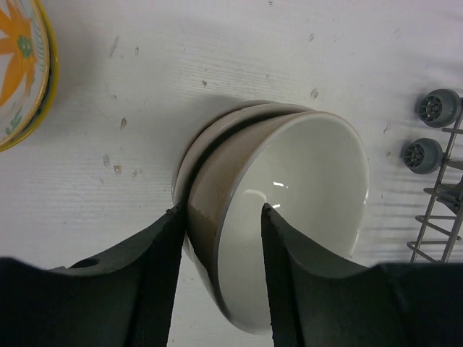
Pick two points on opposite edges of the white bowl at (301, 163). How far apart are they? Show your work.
Actual span ≈ 10.2 cm
Edges: (207, 271), (357, 134)
Apparent span = sqrt((357 - 207)^2 + (271 - 134)^2) = 203 px
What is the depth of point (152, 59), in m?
0.211
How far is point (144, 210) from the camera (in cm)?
24.3
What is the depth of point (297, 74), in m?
0.240
